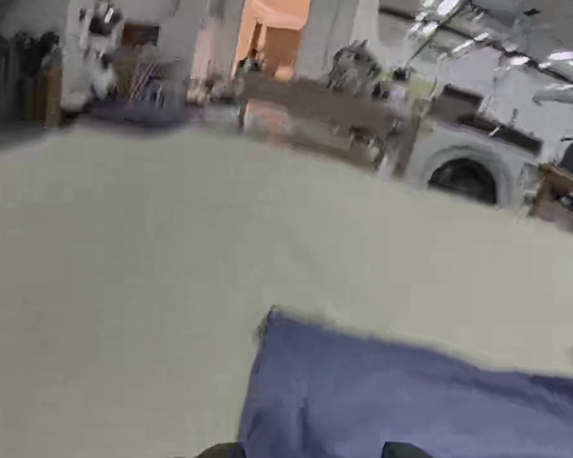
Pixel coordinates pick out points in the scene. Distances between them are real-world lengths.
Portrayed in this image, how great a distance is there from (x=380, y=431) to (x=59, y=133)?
1.026 meters

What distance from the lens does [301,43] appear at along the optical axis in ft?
19.744

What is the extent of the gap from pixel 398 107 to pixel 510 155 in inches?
22.56

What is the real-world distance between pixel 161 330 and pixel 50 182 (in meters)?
0.445

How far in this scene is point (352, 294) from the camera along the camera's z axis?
44.9cm

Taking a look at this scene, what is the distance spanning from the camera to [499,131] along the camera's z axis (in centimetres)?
142.3

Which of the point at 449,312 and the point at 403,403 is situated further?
the point at 449,312

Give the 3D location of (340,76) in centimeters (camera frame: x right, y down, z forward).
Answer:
(26.2, -78.5, 175.9)

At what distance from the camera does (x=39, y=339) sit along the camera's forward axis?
0.932ft

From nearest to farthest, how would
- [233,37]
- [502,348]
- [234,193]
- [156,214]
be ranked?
[502,348]
[156,214]
[234,193]
[233,37]

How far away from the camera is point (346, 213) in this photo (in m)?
0.704

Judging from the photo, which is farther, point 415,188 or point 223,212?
point 415,188

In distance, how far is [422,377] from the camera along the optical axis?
331 mm

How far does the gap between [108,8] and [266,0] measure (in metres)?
3.620

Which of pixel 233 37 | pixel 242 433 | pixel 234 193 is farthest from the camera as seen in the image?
pixel 233 37

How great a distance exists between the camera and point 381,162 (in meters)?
1.870

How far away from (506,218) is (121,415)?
1.107 metres

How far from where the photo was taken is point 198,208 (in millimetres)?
585

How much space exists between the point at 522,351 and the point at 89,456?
50.1 centimetres

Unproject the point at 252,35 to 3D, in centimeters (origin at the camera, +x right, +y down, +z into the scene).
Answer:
(-65.0, -354.9, 611.7)

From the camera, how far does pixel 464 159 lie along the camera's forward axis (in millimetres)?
1524

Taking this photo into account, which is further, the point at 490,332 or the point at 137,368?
the point at 490,332

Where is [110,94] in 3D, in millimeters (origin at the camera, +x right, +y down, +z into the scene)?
(-1818, -1447, 3419)
